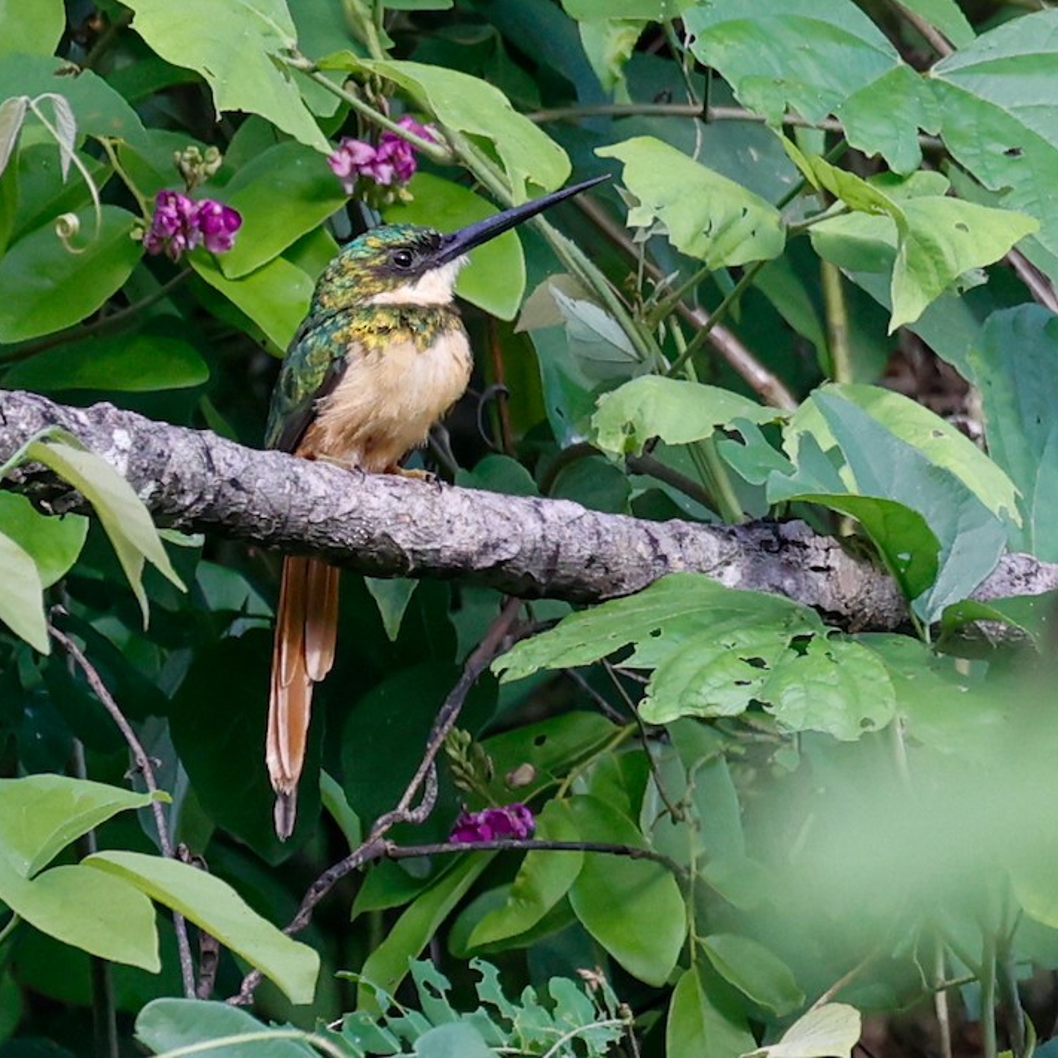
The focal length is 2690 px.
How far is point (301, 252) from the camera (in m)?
0.74
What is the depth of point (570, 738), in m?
0.76
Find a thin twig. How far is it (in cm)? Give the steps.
Pixel: (415, 787)
Edge pixels: (247, 1002), (523, 601)
Span in pixels = √((523 - 247)² + (1002 - 601)²) = 487 px
Physical span ≈ 12.7 cm
Depth = focal length · physical span / span in pixels = 2690 · 12.7 / 487 = 70.1 cm
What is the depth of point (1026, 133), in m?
0.66
